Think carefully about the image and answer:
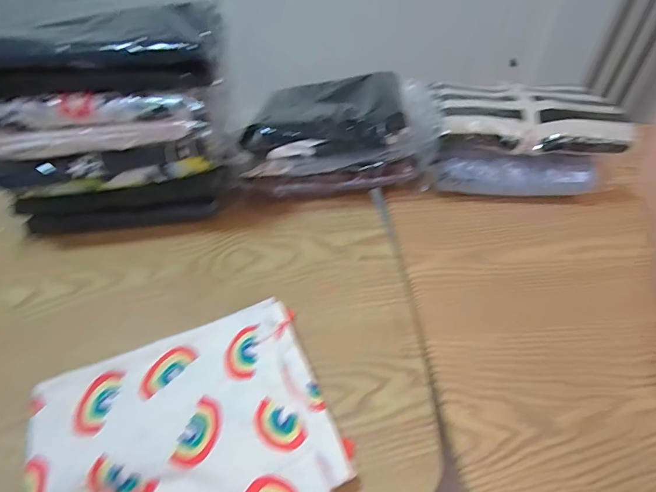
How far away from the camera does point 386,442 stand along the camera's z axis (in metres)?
0.332

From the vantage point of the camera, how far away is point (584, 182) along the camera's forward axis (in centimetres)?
51.6

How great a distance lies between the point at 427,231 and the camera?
502 mm

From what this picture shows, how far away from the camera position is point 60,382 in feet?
1.185

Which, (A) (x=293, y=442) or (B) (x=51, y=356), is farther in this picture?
(B) (x=51, y=356)

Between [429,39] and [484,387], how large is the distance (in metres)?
1.291

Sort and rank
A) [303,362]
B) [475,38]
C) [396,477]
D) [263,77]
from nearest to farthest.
[396,477]
[303,362]
[263,77]
[475,38]

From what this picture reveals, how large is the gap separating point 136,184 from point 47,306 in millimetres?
162

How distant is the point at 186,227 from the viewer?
0.511 metres

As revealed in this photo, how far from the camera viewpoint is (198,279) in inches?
18.04

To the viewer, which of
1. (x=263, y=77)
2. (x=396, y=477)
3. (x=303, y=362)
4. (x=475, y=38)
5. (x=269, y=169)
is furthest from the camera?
(x=475, y=38)

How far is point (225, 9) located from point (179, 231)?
2.542 feet

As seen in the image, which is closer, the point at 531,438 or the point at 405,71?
the point at 531,438

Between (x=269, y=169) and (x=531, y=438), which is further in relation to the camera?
(x=269, y=169)

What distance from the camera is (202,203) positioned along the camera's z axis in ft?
1.666

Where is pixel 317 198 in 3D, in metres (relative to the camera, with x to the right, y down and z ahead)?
(-0.014, -0.069, 0.552)

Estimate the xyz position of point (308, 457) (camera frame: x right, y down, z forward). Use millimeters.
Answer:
(-15, 170, 307)

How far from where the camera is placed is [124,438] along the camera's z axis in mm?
321

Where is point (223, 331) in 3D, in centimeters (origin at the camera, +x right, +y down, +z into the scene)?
(-10.6, 8.7, 39.5)

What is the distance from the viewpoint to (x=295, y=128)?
490 millimetres

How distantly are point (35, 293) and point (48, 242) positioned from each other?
0.285ft

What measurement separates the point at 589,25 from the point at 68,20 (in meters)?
2.301

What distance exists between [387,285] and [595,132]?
1.089 feet
